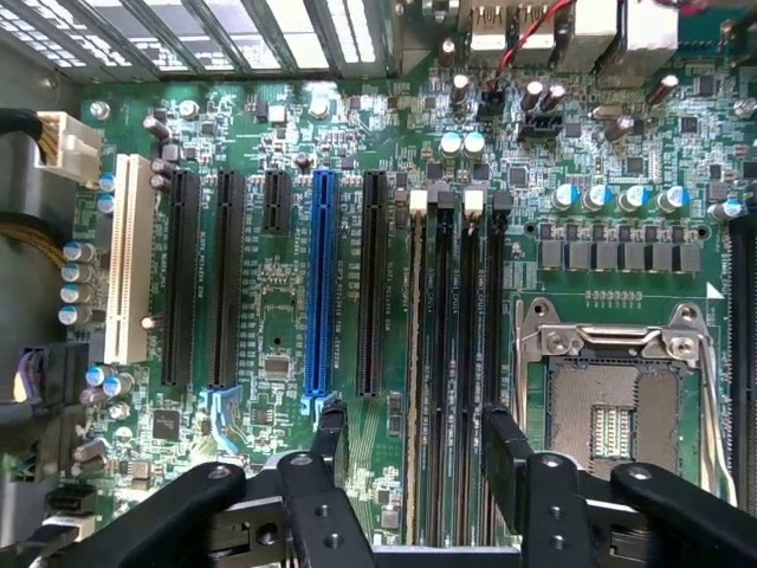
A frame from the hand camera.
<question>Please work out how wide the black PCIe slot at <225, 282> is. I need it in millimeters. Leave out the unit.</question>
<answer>12</answer>
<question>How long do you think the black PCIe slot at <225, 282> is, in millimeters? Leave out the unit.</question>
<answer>88</answer>
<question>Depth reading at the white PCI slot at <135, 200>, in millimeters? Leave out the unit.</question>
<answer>188</answer>
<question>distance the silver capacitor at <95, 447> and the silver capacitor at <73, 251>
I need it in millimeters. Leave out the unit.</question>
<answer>84</answer>
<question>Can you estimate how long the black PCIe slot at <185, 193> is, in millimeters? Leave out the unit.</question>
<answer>88</answer>
